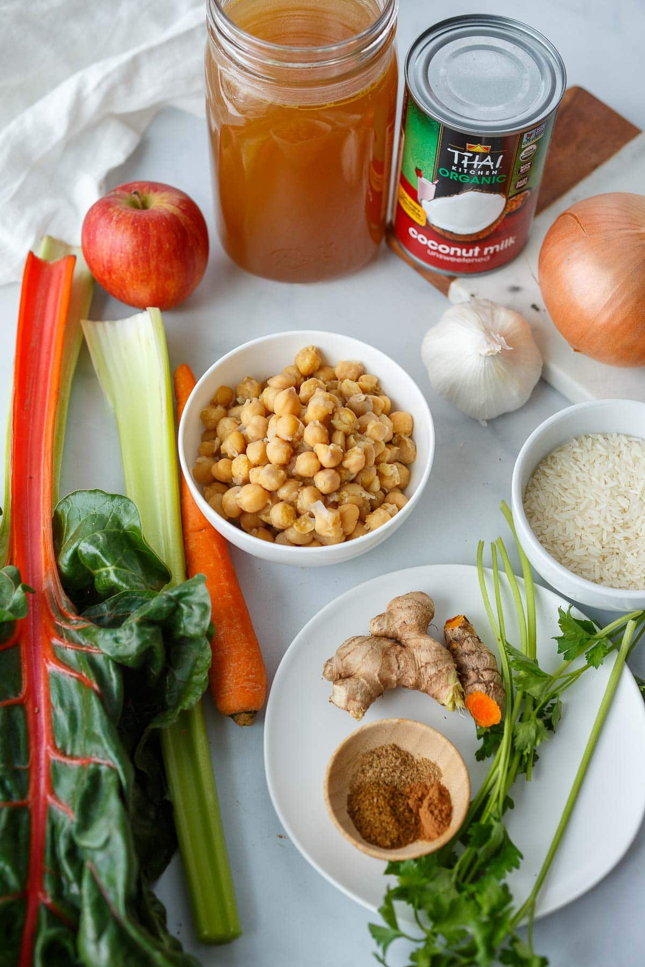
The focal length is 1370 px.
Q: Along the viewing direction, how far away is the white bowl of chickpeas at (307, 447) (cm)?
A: Depth: 63.7cm.
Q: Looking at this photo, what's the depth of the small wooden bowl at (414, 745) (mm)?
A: Maybe 596mm.
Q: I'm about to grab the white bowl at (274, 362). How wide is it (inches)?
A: 4.8in or so.
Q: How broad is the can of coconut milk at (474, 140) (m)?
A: It measures about 0.071m.
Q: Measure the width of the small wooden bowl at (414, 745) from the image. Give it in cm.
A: Close to 6.1cm.
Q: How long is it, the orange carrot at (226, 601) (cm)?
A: Roughly 16.7cm.
